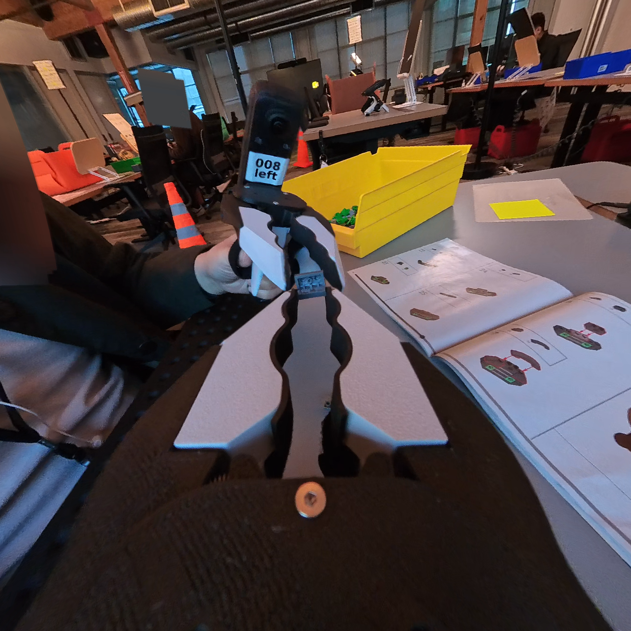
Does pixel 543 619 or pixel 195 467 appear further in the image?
pixel 195 467

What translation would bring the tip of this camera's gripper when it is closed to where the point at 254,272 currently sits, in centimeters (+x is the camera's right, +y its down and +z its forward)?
(-4.9, -2.2, 6.4)

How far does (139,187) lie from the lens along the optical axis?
2.43 m

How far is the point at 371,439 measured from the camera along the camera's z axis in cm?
6.7

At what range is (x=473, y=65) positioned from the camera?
11.361ft

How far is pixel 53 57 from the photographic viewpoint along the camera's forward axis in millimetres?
4688

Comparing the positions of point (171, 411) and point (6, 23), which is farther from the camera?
point (6, 23)

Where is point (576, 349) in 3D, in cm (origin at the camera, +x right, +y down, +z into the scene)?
(21.5, 2.8, 21.8)

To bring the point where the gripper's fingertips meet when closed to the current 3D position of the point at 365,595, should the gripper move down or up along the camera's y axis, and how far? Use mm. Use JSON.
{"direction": "down", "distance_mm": 55}

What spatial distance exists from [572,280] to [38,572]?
1.707 feet

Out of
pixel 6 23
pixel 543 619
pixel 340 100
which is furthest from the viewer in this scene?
pixel 6 23

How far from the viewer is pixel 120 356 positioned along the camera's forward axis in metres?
0.32

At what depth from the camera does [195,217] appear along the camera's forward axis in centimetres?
333.9

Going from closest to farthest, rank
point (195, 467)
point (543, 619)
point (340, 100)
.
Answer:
point (543, 619) < point (195, 467) < point (340, 100)

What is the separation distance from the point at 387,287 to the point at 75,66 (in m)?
8.03

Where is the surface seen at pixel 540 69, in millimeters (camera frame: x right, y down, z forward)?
(2319, -2537, 2734)

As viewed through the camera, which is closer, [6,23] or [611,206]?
[611,206]

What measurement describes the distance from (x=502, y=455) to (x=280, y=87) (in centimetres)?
27.3

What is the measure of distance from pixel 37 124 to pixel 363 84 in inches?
212.49

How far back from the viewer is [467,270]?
0.35 meters

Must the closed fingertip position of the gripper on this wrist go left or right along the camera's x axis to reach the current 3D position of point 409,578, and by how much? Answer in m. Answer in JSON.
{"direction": "right", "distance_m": 0.016}

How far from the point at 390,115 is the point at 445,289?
5.142 ft

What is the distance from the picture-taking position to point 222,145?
331.4 centimetres

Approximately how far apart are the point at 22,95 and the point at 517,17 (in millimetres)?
6650

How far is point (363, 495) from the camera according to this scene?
51 mm

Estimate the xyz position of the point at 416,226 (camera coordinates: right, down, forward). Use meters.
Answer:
(0.186, -0.163, 0.485)

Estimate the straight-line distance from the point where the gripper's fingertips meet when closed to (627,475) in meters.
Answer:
0.22
